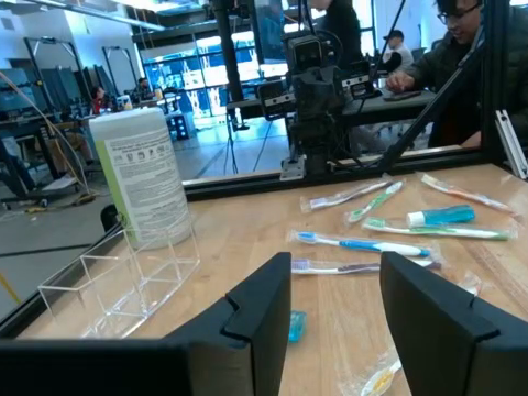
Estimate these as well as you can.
In normalised coordinates running from -1 at the left edge to +1 at the right edge, is the white bottle @ column 130, row 132's horizontal coordinate negative or positive?
Answer:
negative
From which side should air be blown at the blue bottle @ column 460, row 213 to move it toward the photo's middle, right or left?
Answer:
right
If a robot correctly reported which side of the white bottle @ column 130, row 132 the green-bristled toothbrush @ column 380, row 224 is on, what did it report, right or left?
Answer:
right
If this photo were rotated 90 degrees counterclockwise, would the blue bottle @ column 460, row 213 be below or above the green-bristled toothbrush @ column 380, row 224?
Answer:
above
